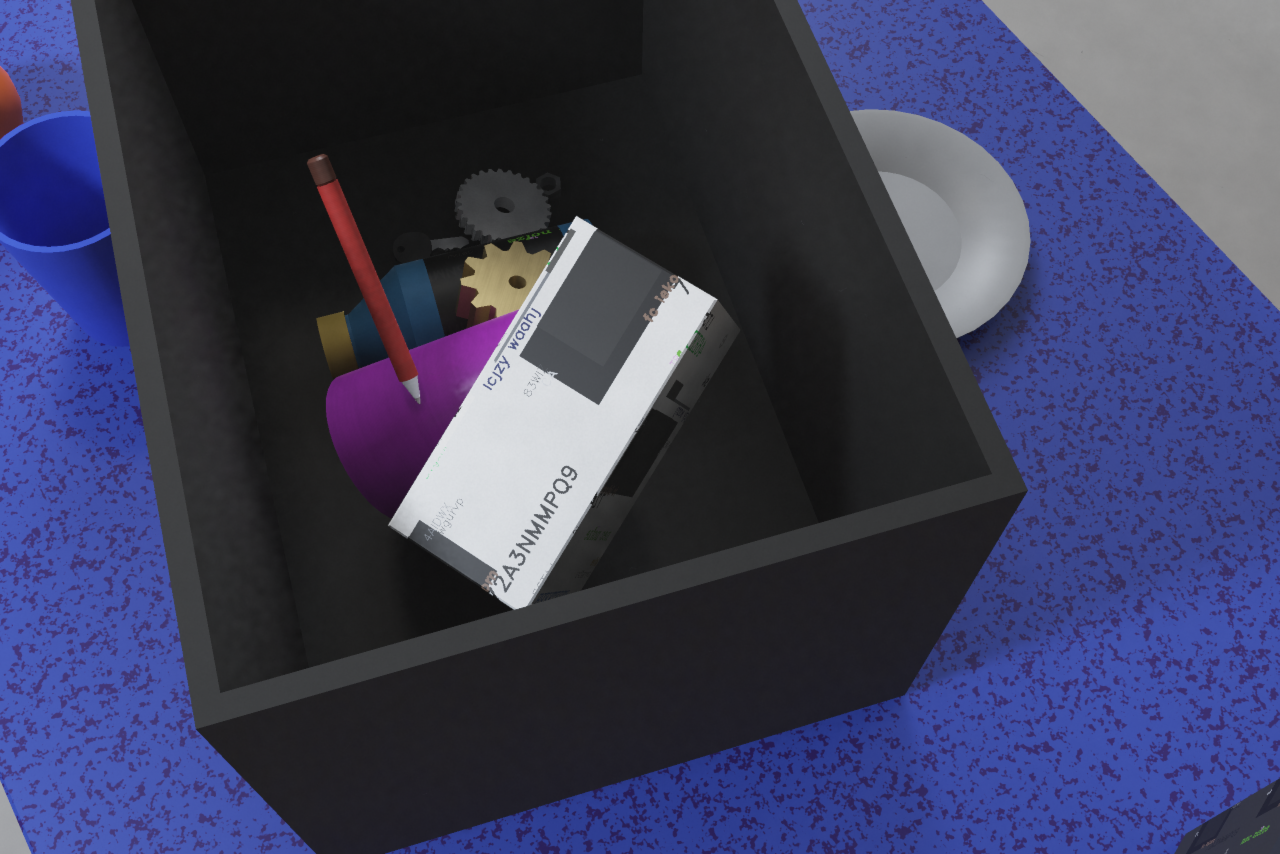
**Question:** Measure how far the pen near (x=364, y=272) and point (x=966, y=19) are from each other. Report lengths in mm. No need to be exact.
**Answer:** 430mm

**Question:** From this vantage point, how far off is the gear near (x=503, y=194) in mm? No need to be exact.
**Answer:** 750mm

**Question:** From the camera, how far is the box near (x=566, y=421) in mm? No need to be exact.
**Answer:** 507mm

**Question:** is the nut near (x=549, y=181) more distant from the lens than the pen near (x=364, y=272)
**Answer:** yes

